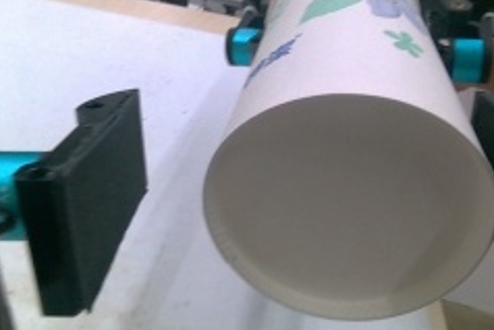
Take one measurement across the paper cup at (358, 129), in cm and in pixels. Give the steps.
Real span ≈ 4.9 cm
Opposite edges: (204, 196), (454, 89)
Span in the image = √((454 - 204)² + (196 - 89)²) = 272 px
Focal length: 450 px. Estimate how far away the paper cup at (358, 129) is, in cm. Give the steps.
Distance from the camera = focal length × real span / span in the image = 450 × 4.9 / 272 = 8.1 cm
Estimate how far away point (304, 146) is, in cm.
7.5
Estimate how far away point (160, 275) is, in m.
0.225
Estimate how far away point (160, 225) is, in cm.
25.3
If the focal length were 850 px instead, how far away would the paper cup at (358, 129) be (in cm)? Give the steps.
Distance from the camera = focal length × real span / span in the image = 850 × 4.9 / 272 = 15.3 cm
